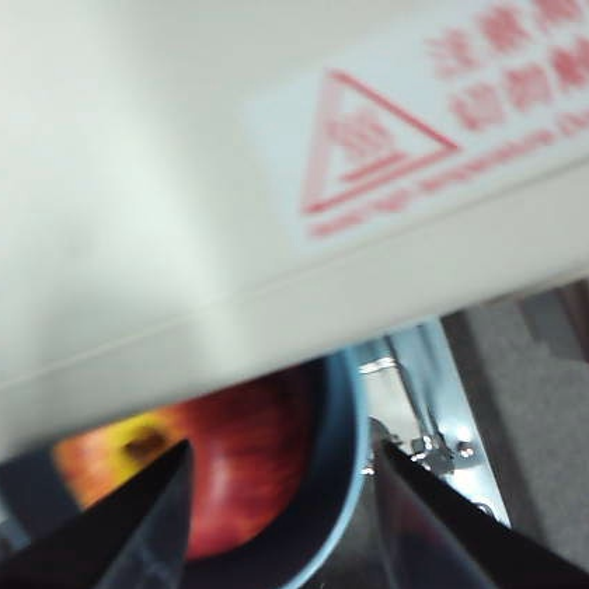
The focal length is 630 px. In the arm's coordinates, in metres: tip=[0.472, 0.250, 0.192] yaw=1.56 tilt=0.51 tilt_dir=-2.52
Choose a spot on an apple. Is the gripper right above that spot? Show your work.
Apple: at (236, 463)
Where the gripper would land: (334, 435)
Error right in the picture ≈ -0.022 m
Error up in the picture ≈ -0.006 m
Picture right, in the arm's axes = (cos(yaw), sin(yaw)) = (cos(1.56), sin(1.56)) = (0.011, 1.000)
Picture up, in the arm's axes = (-sin(yaw), cos(yaw)) = (-1.000, 0.011)
Move = error right × picture right + error up × picture up = -0.022 × (0.011, 1.000) + (-0.006) × (-1.000, 0.011) = (0.006, -0.022) m
Goal = tip + move = (0.472, 0.250) + (0.006, -0.022) = (0.478, 0.228) m
Distance to move = √(0.006² + (-0.022)²) = 0.023 m
Lined up (within 0.02 m)? 0.023 ≥ 0.02, so no
